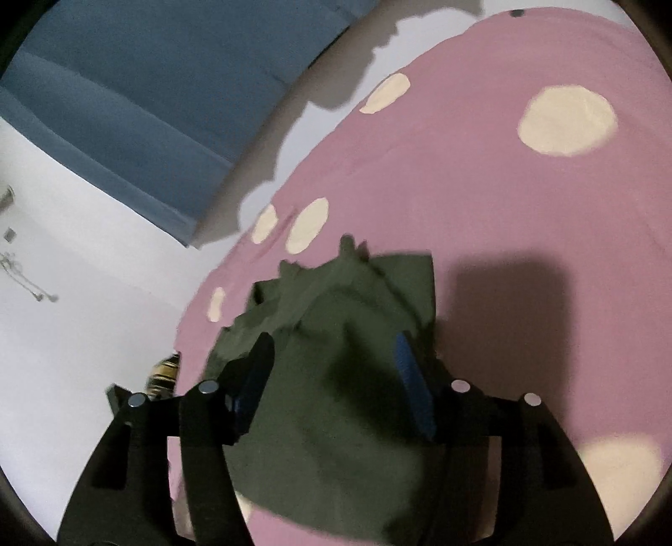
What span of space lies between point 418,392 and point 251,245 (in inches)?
22.27

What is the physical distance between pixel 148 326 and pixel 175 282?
0.330 m

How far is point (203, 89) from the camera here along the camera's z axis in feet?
1.564

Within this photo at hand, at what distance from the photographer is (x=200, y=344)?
0.629 metres

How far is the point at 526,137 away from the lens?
0.149 m

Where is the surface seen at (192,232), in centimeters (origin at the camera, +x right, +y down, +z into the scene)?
(-51.6, -14.4, 80.8)

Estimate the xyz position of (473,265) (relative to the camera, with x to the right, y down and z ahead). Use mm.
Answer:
(99, -6, 175)

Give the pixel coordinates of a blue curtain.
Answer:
[139, 109]

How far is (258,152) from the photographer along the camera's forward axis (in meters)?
0.710

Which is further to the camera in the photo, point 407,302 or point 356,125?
point 356,125

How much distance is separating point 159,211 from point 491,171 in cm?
93.1

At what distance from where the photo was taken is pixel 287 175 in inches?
30.47

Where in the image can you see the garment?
[336,403]

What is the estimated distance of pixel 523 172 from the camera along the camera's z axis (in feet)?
0.494

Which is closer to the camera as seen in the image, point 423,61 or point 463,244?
point 463,244

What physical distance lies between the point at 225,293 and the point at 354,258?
1.511 ft

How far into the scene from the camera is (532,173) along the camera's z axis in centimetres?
14.4

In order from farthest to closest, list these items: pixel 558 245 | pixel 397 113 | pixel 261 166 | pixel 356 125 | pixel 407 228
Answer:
pixel 261 166
pixel 356 125
pixel 397 113
pixel 407 228
pixel 558 245

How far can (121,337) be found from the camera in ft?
3.220
